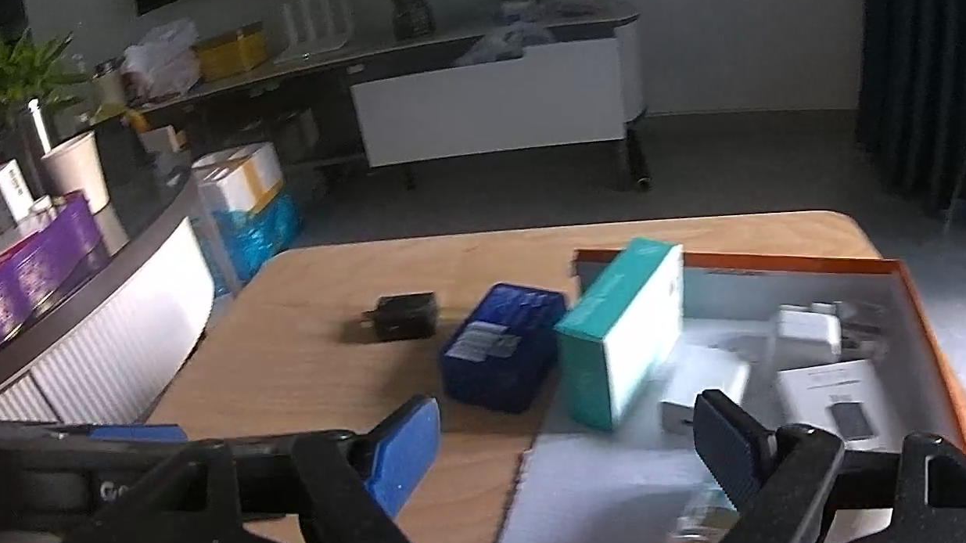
The teal carton at (x=629, y=321), compared to the white charger box at (x=842, y=398), appears on the left side in the image.
Measured along the camera's axes, the move that sends the blue case at (x=498, y=359) to where the white charger box at (x=842, y=398) is comes to 18.3 cm to the right, 1.5 cm down and 6.0 cm back.
